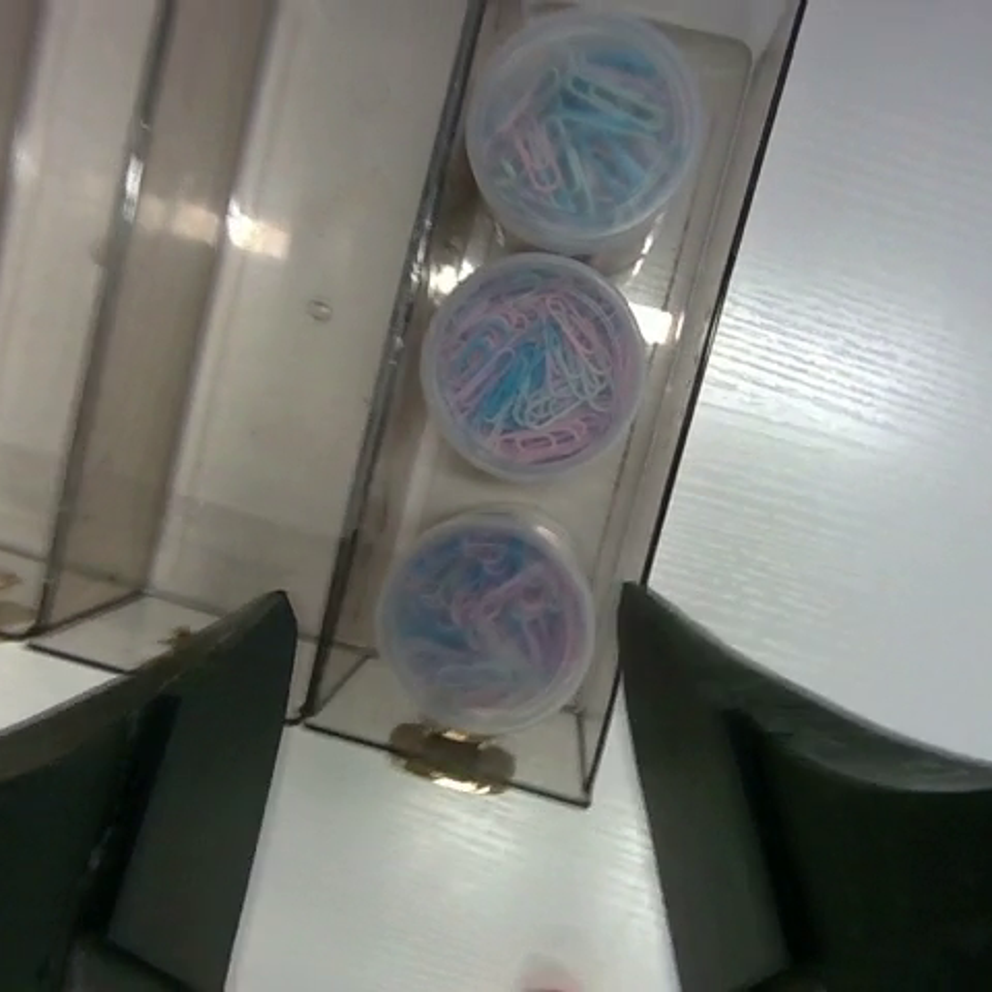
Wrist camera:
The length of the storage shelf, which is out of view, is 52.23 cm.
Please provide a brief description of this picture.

Three round, translucent containers of pastel paper clips sit in a row inside a clear compartment on a white surface, with dark gripper fingers visible at the lower edges.

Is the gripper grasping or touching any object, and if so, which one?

The gripper does not appear to be holding anything, as its fingers are open.

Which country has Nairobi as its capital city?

Kenya

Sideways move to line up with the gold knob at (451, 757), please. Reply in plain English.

Roughly 0.4 centimeters left.

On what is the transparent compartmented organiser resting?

A white surface

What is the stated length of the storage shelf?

52.23 cm

